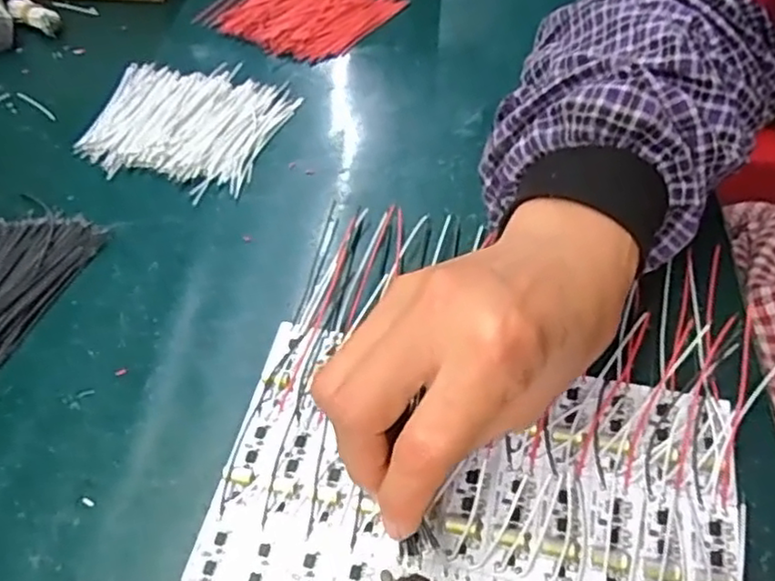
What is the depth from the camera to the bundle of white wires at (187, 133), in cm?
40.6
